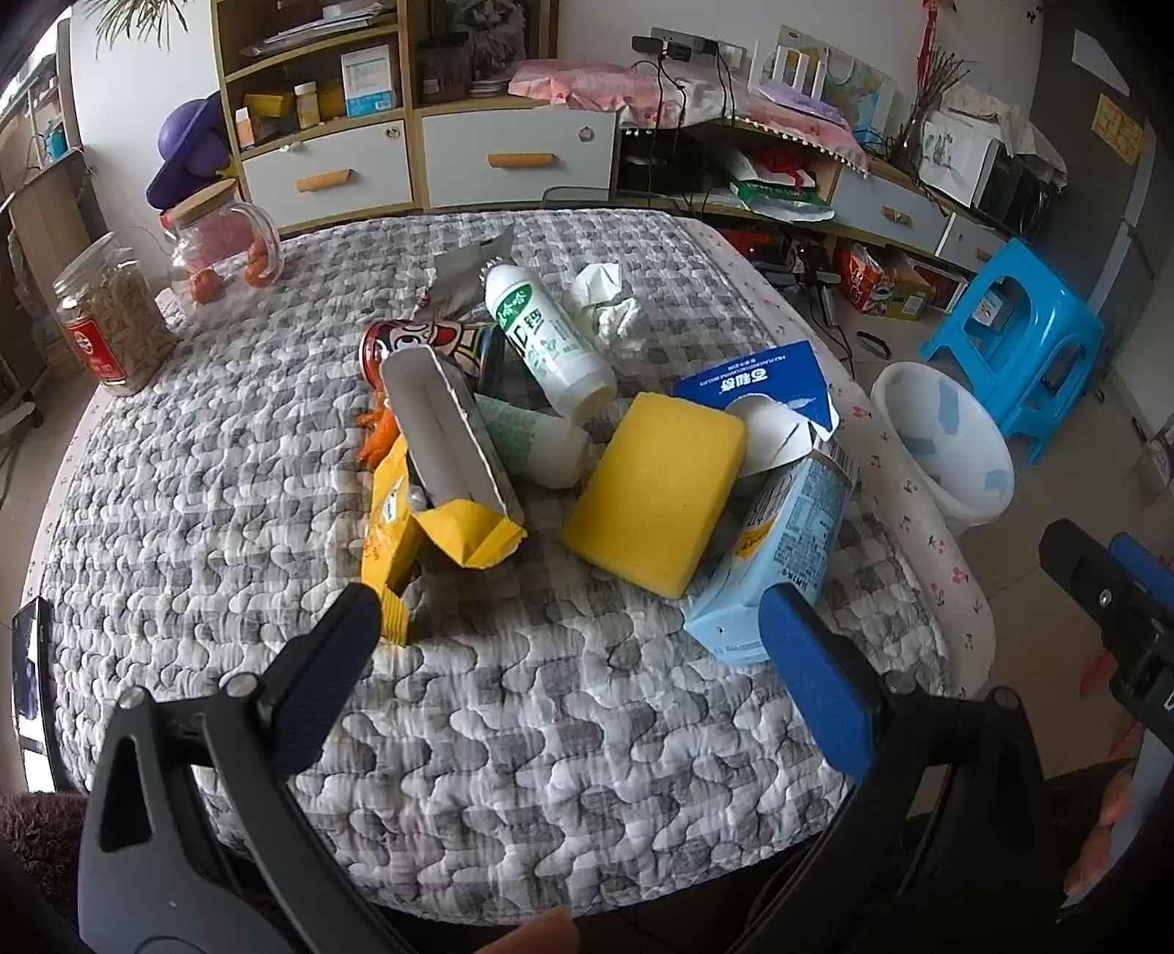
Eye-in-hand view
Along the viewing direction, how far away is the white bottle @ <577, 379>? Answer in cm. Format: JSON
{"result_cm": 22.5}
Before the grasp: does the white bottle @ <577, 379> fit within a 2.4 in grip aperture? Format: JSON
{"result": true}
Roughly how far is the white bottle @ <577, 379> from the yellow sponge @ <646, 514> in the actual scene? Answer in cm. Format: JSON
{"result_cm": 7.8}
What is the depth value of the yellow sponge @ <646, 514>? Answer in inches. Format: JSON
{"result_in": 7.6}
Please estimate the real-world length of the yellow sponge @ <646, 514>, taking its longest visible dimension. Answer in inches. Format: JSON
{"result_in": 3.4}
